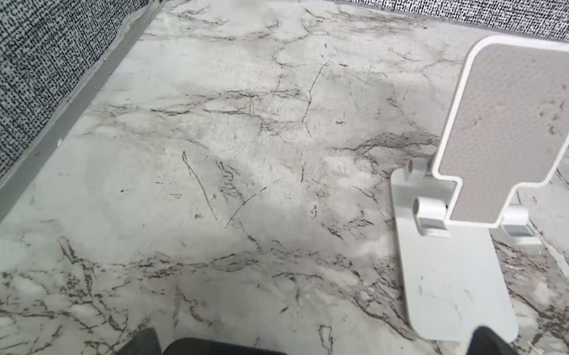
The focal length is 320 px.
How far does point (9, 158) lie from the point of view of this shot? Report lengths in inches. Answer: Point (9, 158) sits 11in from the camera.
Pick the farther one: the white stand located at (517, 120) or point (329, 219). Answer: Of the white stand located at (517, 120) and point (329, 219), the one with the larger depth is point (329, 219).
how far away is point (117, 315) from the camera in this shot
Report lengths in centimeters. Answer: In camera coordinates, point (117, 315) has a depth of 18cm.
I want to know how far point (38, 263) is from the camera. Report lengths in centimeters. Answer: From the viewpoint of this photo, point (38, 263) is 19cm away.
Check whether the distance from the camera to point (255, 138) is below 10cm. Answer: nope
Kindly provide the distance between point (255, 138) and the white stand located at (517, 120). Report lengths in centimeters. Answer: A straight line from point (255, 138) to the white stand located at (517, 120) would be 17cm long.
